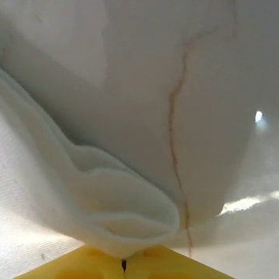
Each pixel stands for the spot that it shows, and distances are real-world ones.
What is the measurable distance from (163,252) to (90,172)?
0.030 m

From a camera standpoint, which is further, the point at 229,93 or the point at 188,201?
the point at 188,201

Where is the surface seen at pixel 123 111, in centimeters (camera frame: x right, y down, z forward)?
(-0.3, -0.5, 6.1)

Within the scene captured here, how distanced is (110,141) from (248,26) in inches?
1.36

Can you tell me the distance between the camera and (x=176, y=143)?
2.51 inches

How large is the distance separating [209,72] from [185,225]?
4.4 centimetres

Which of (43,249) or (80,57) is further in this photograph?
(43,249)

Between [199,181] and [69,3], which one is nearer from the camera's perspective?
[69,3]

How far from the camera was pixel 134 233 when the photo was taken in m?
0.073

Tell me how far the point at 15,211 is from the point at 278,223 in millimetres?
64

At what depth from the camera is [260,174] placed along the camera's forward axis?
65 millimetres

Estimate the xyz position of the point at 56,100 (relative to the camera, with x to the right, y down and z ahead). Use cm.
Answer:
(-1.7, -0.8, 6.2)

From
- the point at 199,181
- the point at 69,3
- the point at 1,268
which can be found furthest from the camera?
the point at 1,268

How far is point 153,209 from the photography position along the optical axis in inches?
2.86

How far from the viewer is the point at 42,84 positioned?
0.196 feet

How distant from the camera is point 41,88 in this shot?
2.38 inches

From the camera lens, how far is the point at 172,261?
0.244 feet

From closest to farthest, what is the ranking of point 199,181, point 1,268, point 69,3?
point 69,3 < point 199,181 < point 1,268

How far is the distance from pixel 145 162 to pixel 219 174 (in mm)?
16

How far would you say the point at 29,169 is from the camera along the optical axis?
65 millimetres

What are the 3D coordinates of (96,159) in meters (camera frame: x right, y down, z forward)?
(-0.009, 0.004, 0.067)

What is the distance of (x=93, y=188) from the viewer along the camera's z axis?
68 mm

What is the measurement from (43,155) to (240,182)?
4.2 centimetres
